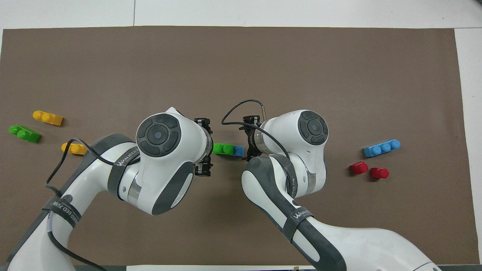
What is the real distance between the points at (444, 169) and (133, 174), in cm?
94.3
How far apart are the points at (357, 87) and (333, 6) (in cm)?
30.5
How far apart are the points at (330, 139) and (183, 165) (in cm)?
57.6
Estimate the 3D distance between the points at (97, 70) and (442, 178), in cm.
120.7
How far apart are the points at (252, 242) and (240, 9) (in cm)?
78.8
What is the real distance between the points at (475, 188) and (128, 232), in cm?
112.4
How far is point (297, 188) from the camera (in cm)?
49.9
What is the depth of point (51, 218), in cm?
37.0
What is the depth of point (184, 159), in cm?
43.2
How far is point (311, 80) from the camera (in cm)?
88.1
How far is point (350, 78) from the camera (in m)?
0.879
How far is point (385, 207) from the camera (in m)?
0.834
